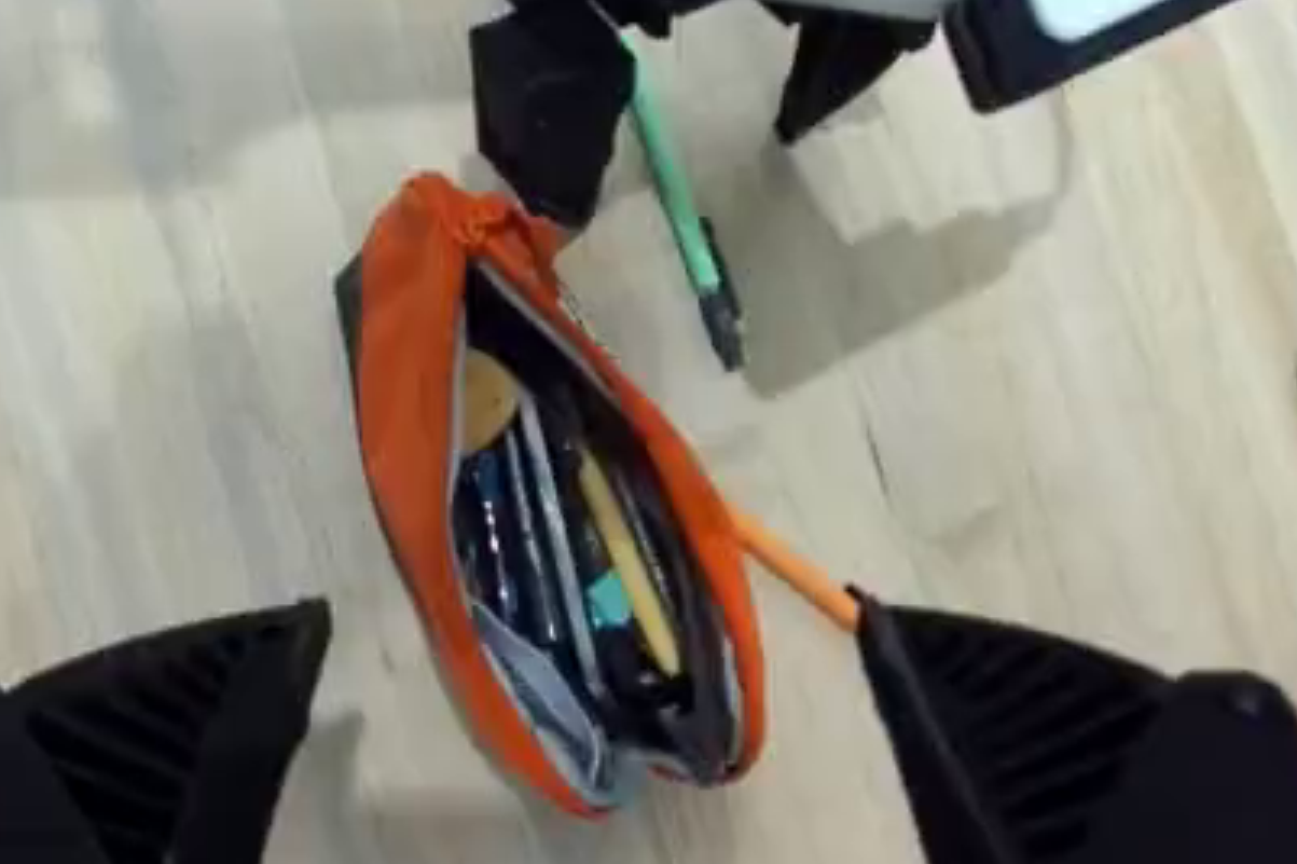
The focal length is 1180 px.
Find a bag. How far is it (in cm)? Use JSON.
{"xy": [557, 529], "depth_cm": 41.6}
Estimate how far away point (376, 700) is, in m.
0.430
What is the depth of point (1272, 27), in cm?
55.2
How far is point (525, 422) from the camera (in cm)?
41.5
